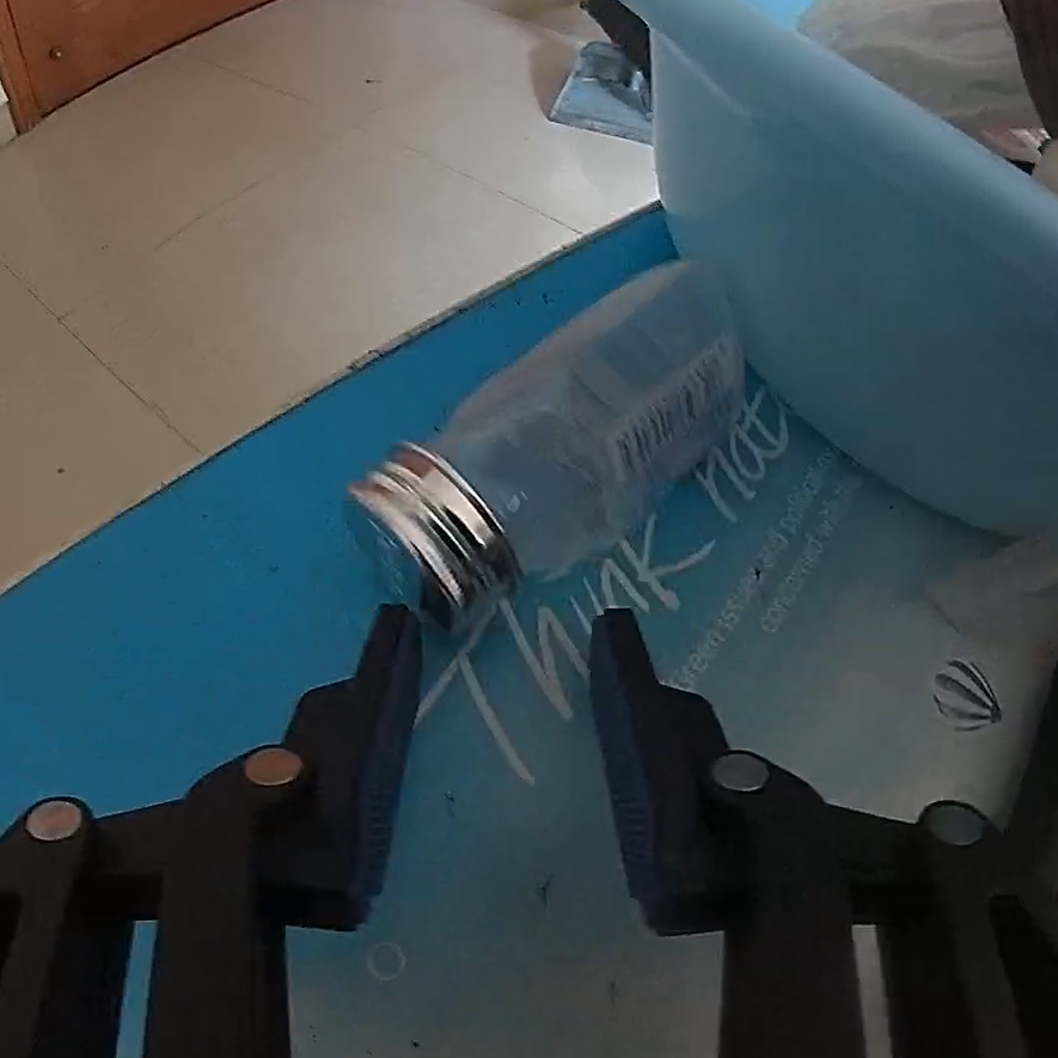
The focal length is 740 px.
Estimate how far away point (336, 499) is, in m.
0.15
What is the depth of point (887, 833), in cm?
6.7
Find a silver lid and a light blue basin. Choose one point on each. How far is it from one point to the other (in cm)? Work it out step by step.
Silver lid: at (439, 548), depth ≈ 11.5 cm
Light blue basin: at (937, 310), depth ≈ 10.0 cm
Gap across the image ≈ 8.7 cm
Depth gap = 11.5 - 10.0 = 1.5 cm
Total distance = √(gap across the image² + depth gap²) = √(8.7² + 1.5²) = 8.8 cm
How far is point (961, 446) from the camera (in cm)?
12.0
